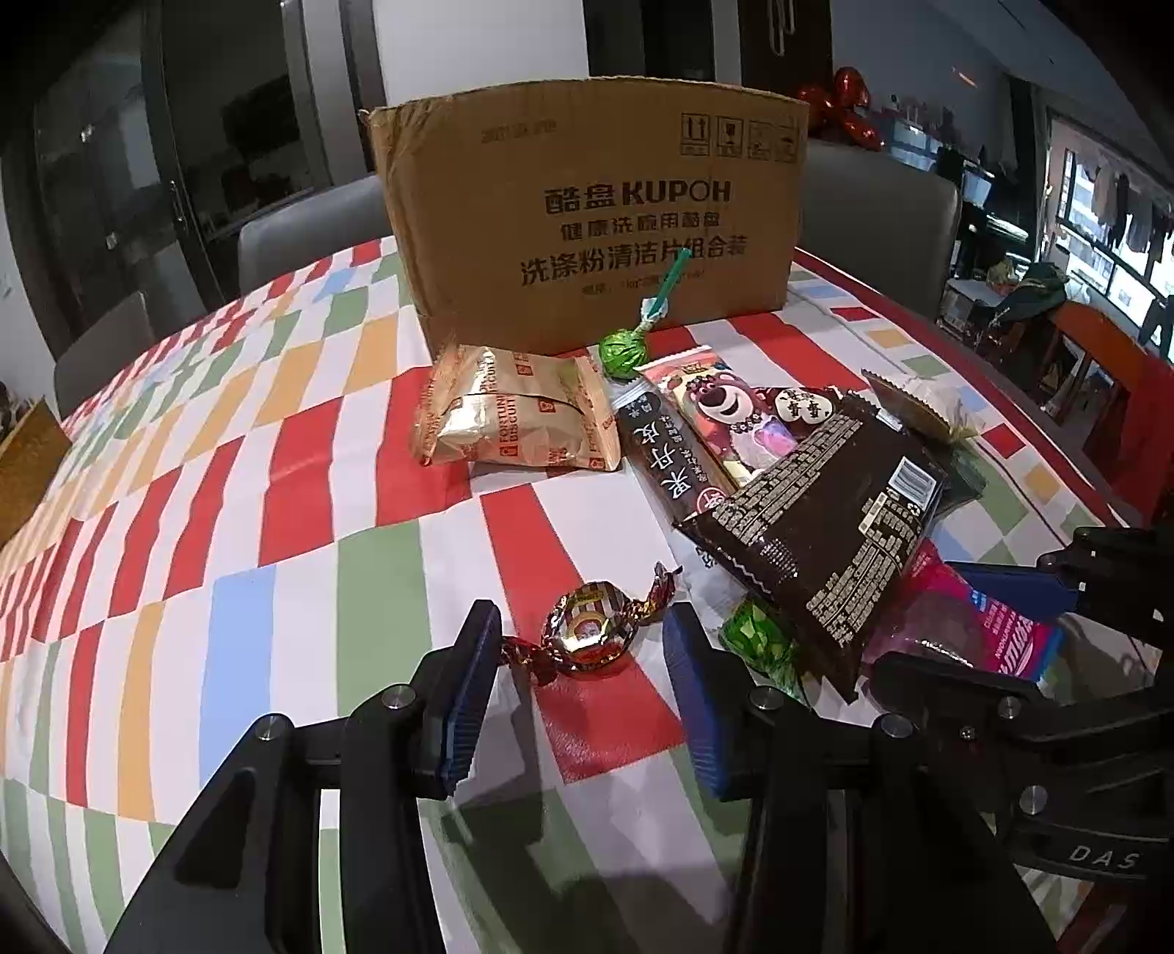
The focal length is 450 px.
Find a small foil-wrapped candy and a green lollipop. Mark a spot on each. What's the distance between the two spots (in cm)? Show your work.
Small foil-wrapped candy: at (593, 624), depth ~ 12.8 cm
Green lollipop: at (621, 349), depth ~ 20.7 cm
Gap across the image ~ 10.9 cm
Depth gap = 20.7 - 12.8 = 7.9 cm
Total distance = sqrt(gap across the image**2 + depth gap**2) = sqrt(10.9**2 + 7.9**2) = 13.5 cm
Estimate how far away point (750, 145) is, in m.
0.173
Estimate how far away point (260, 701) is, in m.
0.119
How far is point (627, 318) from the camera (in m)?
0.238
